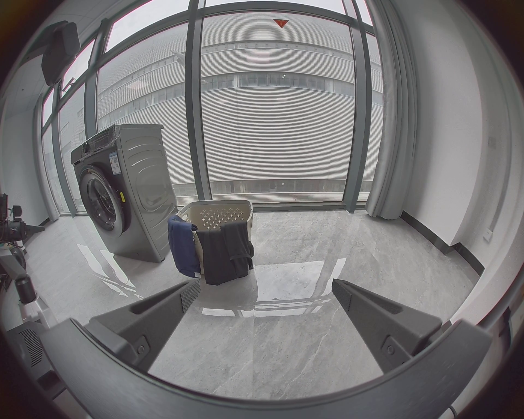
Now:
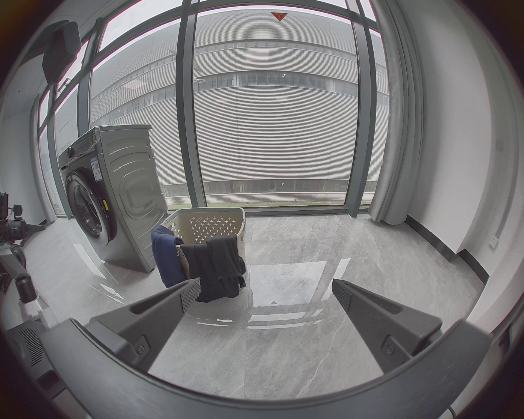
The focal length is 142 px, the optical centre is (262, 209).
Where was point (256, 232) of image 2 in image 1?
[260, 225]
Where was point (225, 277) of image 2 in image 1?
[237, 257]
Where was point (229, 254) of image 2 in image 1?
[240, 237]
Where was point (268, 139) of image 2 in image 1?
[271, 140]
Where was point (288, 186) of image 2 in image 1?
[289, 183]
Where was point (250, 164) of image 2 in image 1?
[254, 162]
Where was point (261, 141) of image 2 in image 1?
[264, 141]
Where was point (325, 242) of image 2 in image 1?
[324, 234]
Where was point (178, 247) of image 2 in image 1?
[193, 233]
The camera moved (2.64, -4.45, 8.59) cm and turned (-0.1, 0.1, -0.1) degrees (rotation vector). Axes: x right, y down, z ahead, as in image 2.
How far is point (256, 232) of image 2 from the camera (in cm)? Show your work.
In image 1: (260, 225)
Lens distortion: small
Without the rotation = (260, 225) rotated by (0.1, -0.1, 0.1) degrees = (260, 225)
Shift in y = 225 - 232 = -7 px, too small to triangulate
Depth by eye ≈ 109.0 cm
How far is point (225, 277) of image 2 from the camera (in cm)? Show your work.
In image 1: (237, 257)
Lens distortion: too large to triangulate
Depth by eye ≈ 45.2 cm
